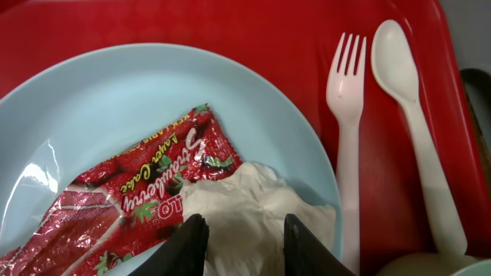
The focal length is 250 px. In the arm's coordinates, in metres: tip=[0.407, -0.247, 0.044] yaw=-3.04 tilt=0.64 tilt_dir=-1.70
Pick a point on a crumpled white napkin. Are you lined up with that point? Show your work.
Crumpled white napkin: pixel (253, 203)
Going straight down, the gripper lands at: (239, 222)
Offset right in the image ≈ 0.007 m
Offset up in the image ≈ 0.007 m
Image right, in the arm's axes = (cos(yaw), sin(yaw)) = (cos(-3.04), sin(-3.04)) = (-0.995, -0.101)
Image up, in the arm's axes = (-sin(yaw), cos(yaw)) = (0.101, -0.995)
Move = offset right * image right + offset up * image up = 0.007 * (-0.995, -0.101) + 0.007 * (0.101, -0.995) = (-0.006, -0.008) m
Goal = tip + move = (0.407, -0.247) + (-0.006, -0.008) = (0.401, -0.255) m
Length of the move = sqrt((-0.006)^2 + (-0.008)^2) = 0.010 m
Lined up (within 0.02 m)? 0.010 < 0.02, so yes
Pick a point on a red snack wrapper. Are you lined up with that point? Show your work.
Red snack wrapper: pixel (131, 203)
Going straight down, the gripper lands at: (239, 222)
Offset right in the image ≈ -0.050 m
Offset up in the image ≈ 0.007 m
Image right, in the arm's axes = (cos(yaw), sin(yaw)) = (cos(-3.04), sin(-3.04)) = (-0.995, -0.101)
Image up, in the arm's axes = (-sin(yaw), cos(yaw)) = (0.101, -0.995)
Move = offset right * image right + offset up * image up = -0.050 * (-0.995, -0.101) + 0.007 * (0.101, -0.995) = (0.050, -0.002) m
Goal = tip + move = (0.407, -0.247) + (0.050, -0.002) = (0.457, -0.249) m
Length of the move = sqrt(0.050^2 + (-0.002)^2) = 0.050 m
Lined up (within 0.02 m)? 0.050 >= 0.02, so no
